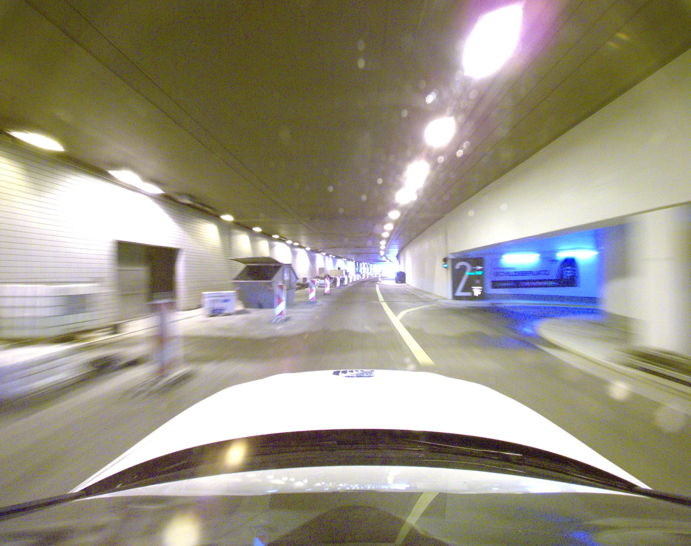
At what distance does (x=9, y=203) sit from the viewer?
5392mm

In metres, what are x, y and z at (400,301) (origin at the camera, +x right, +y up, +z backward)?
(2.56, -1.54, -13.23)

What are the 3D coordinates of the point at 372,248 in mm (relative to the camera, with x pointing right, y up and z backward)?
(2570, 2638, -29581)

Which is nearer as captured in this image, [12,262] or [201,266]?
[12,262]

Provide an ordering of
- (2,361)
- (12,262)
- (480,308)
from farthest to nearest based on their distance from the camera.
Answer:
1. (480,308)
2. (12,262)
3. (2,361)

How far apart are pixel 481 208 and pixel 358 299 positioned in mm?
7796

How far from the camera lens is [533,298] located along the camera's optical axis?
12.7 m

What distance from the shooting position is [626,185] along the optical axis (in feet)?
14.1

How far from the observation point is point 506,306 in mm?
11250

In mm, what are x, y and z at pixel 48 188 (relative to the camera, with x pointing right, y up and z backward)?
(-7054, 1907, -6036)

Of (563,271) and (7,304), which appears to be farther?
(563,271)

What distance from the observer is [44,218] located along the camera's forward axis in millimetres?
5980

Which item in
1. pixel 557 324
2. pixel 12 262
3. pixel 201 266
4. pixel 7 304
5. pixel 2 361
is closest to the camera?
pixel 2 361

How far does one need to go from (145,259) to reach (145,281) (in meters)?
0.76

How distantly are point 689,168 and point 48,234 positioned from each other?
11865 millimetres

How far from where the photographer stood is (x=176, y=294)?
34.8ft

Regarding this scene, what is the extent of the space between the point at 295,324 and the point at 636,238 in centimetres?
756

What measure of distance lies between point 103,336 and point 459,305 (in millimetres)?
12392

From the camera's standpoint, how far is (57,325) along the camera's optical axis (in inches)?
199

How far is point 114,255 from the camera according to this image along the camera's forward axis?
25.6 ft

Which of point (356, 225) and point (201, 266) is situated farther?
point (356, 225)

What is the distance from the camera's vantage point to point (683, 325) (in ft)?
11.9

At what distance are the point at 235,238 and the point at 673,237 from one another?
627 inches
